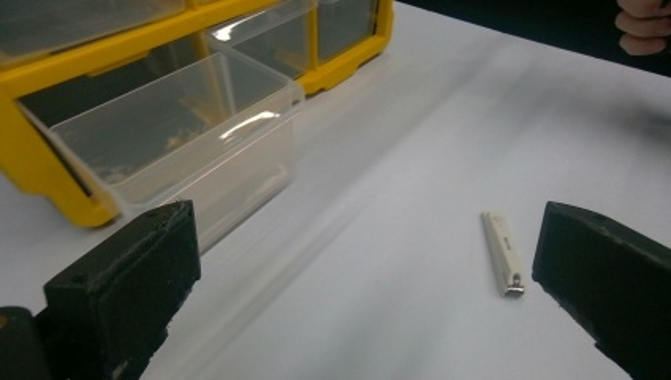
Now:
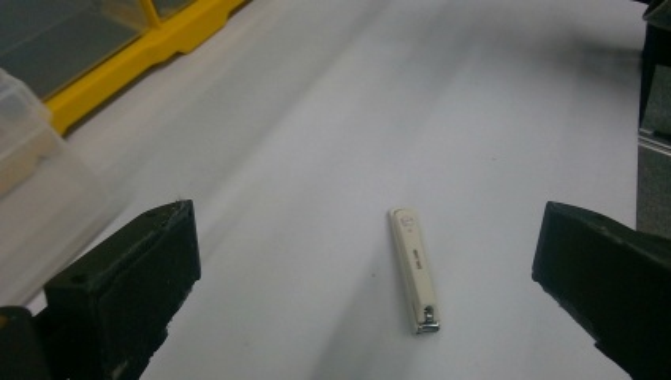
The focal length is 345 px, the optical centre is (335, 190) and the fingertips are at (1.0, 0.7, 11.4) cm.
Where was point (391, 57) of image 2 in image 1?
[482, 106]
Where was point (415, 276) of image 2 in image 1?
[506, 254]
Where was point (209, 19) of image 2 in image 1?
[345, 68]
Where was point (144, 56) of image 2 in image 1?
[303, 88]
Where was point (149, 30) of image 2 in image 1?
[308, 71]
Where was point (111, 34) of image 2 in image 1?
[286, 71]
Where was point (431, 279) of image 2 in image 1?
[518, 257]
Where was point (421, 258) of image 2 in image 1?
[510, 243]
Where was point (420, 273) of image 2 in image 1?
[509, 252]
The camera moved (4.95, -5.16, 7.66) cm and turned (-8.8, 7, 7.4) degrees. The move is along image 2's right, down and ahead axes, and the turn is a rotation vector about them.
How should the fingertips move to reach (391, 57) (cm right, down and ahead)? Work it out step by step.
Same point in image 1: (482, 106)
Lens distortion: small
Corrected for the turn = (482, 106) rotated by (8.8, -7, -7.4) degrees = (426, 36)
Parallax in x = 426 − 391 = 35 px
Pixels from centre = 426 − 335 = 91 px
Depth = (focal length × move right − pixels from centre × move ahead) ÷ parallax = (345 × 4.95 − 91 × 7.66) ÷ 35 = (1707.75 − 697.06) ÷ 35 = 1010.69 ÷ 35 = 28.9 cm
Right of the camera = (x − centre x) × depth ÷ focal length = (391 − 335) × 28.9 ÷ 345 = 4.7 cm
Down from the camera = (y − centre y) × depth ÷ focal length = (57 − 190) × 28.9 ÷ 345 = -11.1 cm
From the fingertips = (right, down, depth) − fingertips = (4.7, -11.1, 28.9) − (1.0, 0.7, 11.4) = (3.7, -11.8, 17.5) cm
Would the fingertips close on that exact spot? no
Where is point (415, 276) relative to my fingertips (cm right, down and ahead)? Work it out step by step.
Same point in image 1: (506, 254)
Lens distortion: small
Corrected for the turn = (506, 254) rotated by (8.8, -7, -7.4) degrees = (458, 180)
Parallax in y = 180 − 276 = -96 px
Pixels from centre = 180 − 190 = -10 px
Depth = (focal length × move down − pixels from centre × move ahead) ÷ parallax = (345 × (-5.16) − (-10) × 7.66) ÷ (-96) = (-1780.2 − (-76.6)) ÷ (-96) = -1703.6 ÷ (-96) = 17.7 cm
Right of the camera = (x − centre x) × depth ÷ focal length = (415 − 335) × 17.7 ÷ 345 = 4.1 cm
Down from the camera = (y − centre y) × depth ÷ focal length = (276 − 190) × 17.7 ÷ 345 = 4.4 cm
From the fingertips = (right, down, depth) − fingertips = (4.1, 4.4, 17.7) − (1.0, 0.7, 11.4) = (3.1, 3.7, 6.3) cm
Would the fingertips close on that exact spot? no
